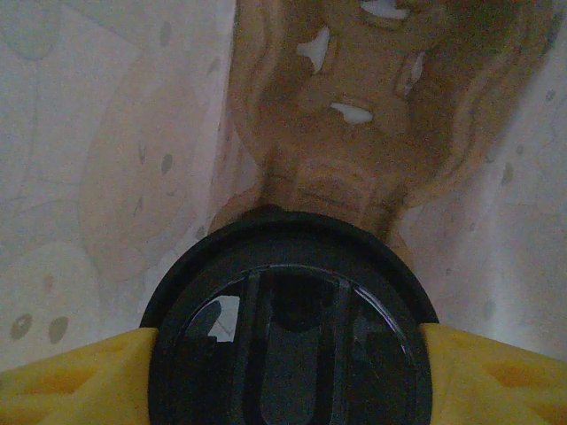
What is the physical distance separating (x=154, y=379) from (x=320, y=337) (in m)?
0.042

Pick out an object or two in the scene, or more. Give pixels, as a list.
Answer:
- brown pulp carrier (354, 115)

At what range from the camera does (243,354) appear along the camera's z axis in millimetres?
78

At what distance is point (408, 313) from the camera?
82 millimetres

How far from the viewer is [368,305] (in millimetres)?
81

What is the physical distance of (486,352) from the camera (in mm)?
73

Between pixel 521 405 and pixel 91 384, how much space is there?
0.074m

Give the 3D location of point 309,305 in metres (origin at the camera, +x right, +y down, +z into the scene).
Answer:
(0.006, 0.022, 0.081)

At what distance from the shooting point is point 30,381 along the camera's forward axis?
0.066 m

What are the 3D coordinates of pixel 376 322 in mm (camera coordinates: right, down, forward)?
(21, 26, 80)

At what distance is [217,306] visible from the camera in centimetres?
8.2

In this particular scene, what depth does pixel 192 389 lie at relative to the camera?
3.12 inches

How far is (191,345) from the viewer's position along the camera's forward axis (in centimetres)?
8.1

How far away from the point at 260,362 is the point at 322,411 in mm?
17

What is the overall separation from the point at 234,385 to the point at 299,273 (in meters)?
0.029
